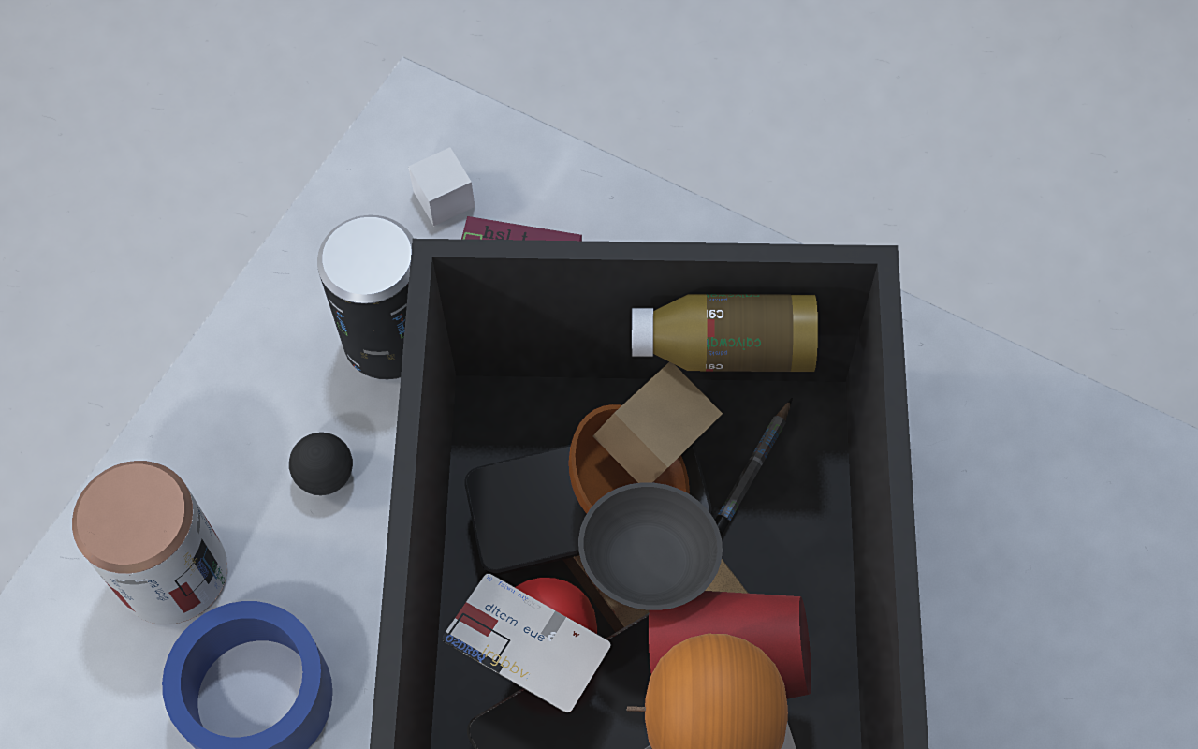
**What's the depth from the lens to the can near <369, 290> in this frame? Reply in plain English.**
Close to 108.9 cm.

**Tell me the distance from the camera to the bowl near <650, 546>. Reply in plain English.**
The bowl near <650, 546> sits about 101.5 cm away.

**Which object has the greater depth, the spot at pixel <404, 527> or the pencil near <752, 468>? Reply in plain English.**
My answer is the pencil near <752, 468>.

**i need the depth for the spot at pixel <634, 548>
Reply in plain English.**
Maybe 101.3 cm.

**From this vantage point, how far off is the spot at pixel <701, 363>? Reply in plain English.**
Roughly 105.2 cm from the viewpoint.

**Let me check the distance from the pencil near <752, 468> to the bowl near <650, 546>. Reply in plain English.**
I'd say 15.9 cm.

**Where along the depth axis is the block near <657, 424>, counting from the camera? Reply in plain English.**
104.5 cm.

